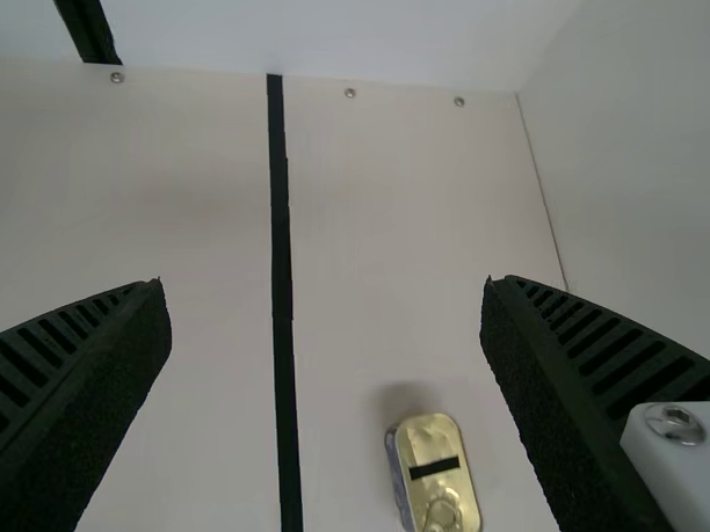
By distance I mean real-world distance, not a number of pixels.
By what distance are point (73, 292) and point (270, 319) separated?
0.174 meters

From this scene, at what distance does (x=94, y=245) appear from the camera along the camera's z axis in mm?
419

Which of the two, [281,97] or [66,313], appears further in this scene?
[281,97]

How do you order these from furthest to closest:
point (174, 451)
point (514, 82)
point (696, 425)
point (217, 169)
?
point (514, 82) > point (217, 169) > point (174, 451) > point (696, 425)

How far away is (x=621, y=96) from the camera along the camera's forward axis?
0.426 meters

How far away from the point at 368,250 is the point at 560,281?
22.0cm

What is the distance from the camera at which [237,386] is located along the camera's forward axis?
1.310ft

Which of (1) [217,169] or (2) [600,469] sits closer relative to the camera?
(2) [600,469]

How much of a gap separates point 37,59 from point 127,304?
20.58 inches

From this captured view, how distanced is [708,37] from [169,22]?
0.475 meters

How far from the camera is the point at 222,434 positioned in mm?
383

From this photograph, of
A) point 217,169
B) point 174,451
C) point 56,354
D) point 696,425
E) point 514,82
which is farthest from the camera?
point 514,82

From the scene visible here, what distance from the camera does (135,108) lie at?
0.478 metres

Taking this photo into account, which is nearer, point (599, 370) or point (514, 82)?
point (599, 370)

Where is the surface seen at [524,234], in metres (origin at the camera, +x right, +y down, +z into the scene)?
(0.194, -0.036, 0.517)

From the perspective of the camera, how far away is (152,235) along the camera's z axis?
433 mm

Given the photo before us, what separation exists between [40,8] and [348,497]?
20.81 inches

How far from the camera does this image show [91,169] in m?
0.444

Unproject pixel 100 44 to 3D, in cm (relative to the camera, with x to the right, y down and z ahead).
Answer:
(-26.5, -23.0, 46.8)

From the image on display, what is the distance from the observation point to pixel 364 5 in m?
0.454

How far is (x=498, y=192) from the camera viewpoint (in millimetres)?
530

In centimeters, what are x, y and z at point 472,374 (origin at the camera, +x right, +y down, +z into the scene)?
(11.5, 10.6, 44.5)

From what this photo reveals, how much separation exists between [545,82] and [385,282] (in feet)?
1.033
